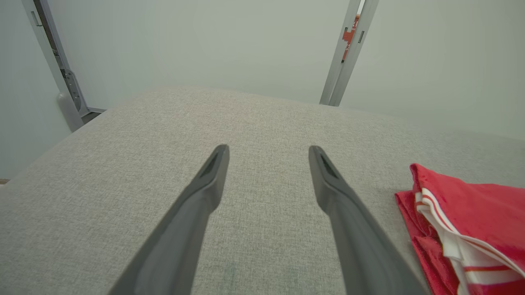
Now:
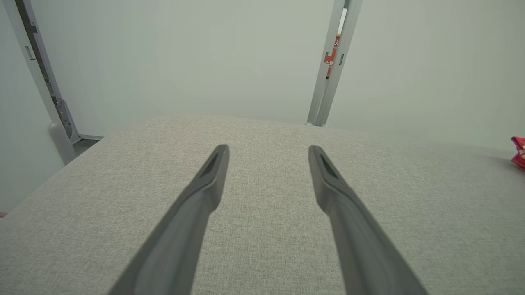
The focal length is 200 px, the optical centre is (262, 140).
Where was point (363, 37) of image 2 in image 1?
[387, 13]
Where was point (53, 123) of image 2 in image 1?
[61, 93]
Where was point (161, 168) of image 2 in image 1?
[169, 139]
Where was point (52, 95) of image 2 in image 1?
[61, 67]
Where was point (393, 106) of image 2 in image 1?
[412, 91]
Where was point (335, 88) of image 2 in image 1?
[352, 68]
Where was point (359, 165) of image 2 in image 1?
[379, 147]
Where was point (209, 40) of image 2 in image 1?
[221, 11]
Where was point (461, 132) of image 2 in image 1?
[481, 122]
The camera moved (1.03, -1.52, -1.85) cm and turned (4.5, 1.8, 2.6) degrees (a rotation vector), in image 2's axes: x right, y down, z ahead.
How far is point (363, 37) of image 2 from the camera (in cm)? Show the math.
In image 1: (387, 13)
Lens distortion: small
Corrected for the turn = (387, 13) rotated by (-4.5, -1.8, -2.6) degrees = (368, 31)
Parallax in y = 31 − 37 = -6 px, too small to triangulate
Depth ≈ 63.2 cm
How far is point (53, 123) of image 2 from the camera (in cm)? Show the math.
In image 1: (61, 93)
Lens distortion: too large to triangulate
Depth ≈ 57.3 cm
